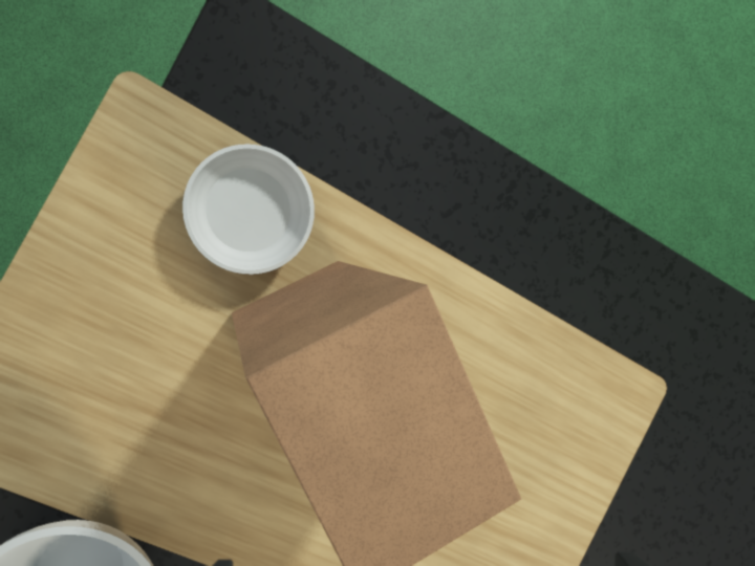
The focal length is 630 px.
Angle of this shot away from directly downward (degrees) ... 15 deg
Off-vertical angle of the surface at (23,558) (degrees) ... 30 deg
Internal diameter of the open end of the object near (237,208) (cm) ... 7.6 cm
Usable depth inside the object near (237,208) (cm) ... 1.6 cm
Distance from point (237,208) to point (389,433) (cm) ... 21.3 cm
